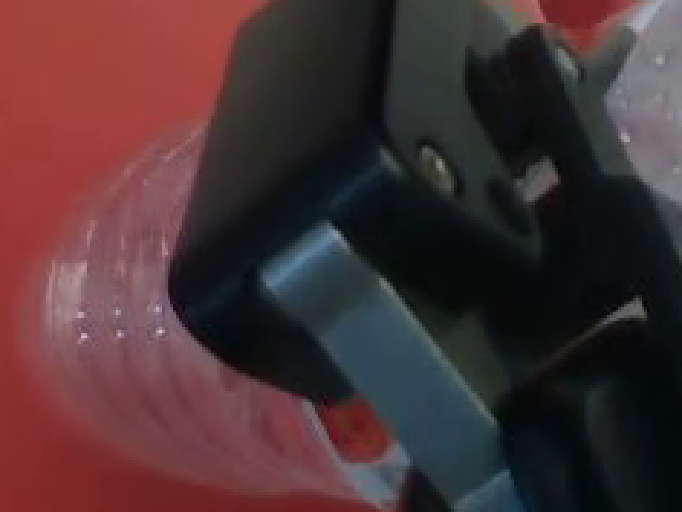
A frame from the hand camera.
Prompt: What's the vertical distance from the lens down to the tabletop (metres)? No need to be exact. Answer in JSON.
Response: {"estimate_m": 0.43}

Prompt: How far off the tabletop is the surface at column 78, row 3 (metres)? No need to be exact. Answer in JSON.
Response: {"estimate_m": 0.00}

